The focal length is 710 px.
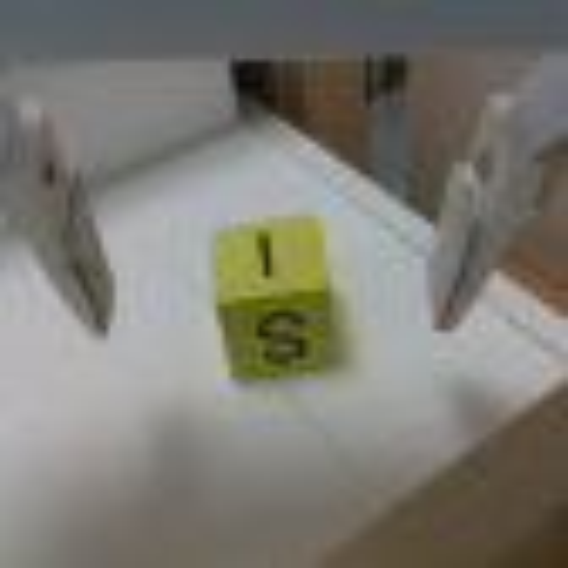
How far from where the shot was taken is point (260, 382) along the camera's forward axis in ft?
0.734
